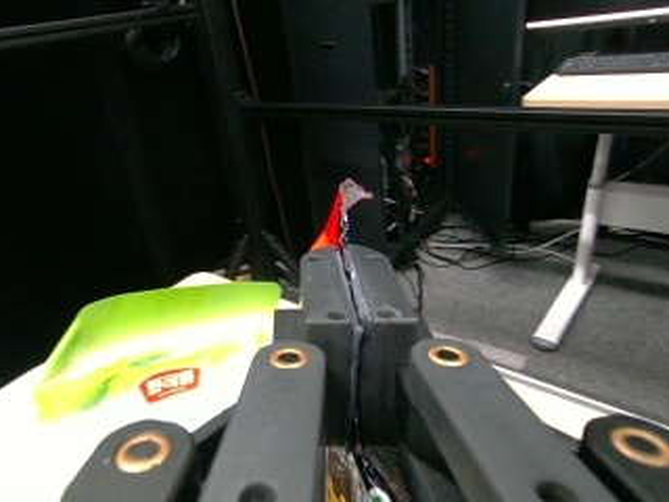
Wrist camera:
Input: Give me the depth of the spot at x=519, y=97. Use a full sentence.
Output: In camera coordinates, the spot at x=519, y=97 has a depth of 141.2 cm.
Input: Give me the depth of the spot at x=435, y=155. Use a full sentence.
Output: In camera coordinates, the spot at x=435, y=155 has a depth of 200.1 cm.
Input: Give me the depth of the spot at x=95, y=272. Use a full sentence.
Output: In camera coordinates, the spot at x=95, y=272 has a depth of 123.4 cm.
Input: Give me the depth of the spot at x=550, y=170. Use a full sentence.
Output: In camera coordinates, the spot at x=550, y=170 has a depth of 187.1 cm.
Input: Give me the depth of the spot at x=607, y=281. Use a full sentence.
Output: In camera coordinates, the spot at x=607, y=281 has a depth of 165.0 cm.
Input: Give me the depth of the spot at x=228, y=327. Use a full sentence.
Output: In camera coordinates, the spot at x=228, y=327 has a depth of 30.4 cm.
